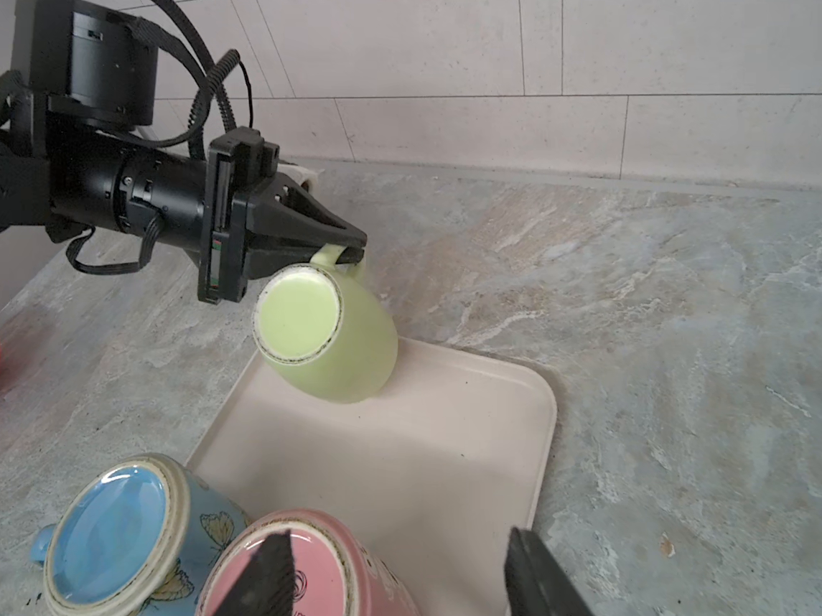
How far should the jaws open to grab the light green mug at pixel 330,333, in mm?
78 mm
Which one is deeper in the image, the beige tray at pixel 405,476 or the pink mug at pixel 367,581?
The beige tray
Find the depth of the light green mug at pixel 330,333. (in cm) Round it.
30 cm
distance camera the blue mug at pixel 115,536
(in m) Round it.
0.26 m
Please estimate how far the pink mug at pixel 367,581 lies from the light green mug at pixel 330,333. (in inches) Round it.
5 in
